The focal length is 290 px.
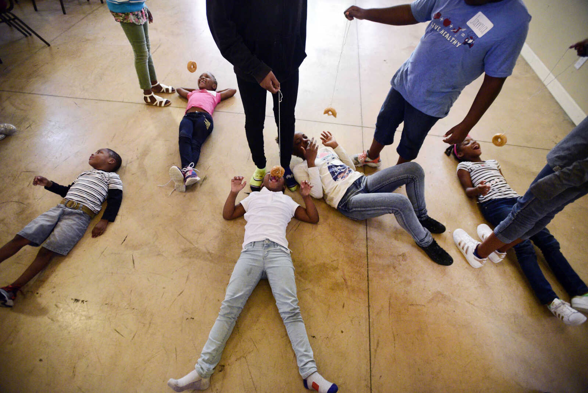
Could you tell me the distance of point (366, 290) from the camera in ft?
5.68

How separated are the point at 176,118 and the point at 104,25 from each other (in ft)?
7.32

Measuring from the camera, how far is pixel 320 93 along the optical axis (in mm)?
3021

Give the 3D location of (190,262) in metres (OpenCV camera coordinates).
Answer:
(-0.64, 0.41, 1.80)

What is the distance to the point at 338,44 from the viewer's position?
3.71m

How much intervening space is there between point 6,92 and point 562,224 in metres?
4.91

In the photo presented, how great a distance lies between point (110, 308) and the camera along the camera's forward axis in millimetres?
1621

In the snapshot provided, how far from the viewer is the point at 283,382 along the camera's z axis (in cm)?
143

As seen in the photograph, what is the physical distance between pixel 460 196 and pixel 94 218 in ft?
8.70

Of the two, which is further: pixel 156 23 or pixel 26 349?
pixel 156 23

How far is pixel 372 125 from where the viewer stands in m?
2.75

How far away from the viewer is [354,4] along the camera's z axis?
14.5 ft

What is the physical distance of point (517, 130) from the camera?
111 inches

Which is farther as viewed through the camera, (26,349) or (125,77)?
(125,77)

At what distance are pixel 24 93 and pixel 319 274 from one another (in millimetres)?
3272

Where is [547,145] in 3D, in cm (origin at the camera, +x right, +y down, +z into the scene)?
(234, -47, 270)

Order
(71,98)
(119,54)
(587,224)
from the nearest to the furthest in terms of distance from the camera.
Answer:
(587,224) → (71,98) → (119,54)

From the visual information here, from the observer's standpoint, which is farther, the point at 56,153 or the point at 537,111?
the point at 537,111

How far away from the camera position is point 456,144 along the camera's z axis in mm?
2361

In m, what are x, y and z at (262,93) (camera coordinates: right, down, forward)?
(-0.17, -0.57, 1.62)

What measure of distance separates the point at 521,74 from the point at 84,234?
4743 mm

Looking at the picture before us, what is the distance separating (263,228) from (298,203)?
476mm

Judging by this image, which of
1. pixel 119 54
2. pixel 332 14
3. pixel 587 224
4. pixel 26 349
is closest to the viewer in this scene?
pixel 26 349
